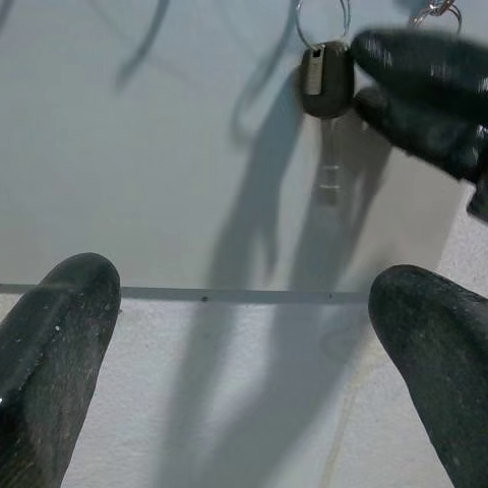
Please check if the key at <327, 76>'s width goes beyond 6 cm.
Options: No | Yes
No
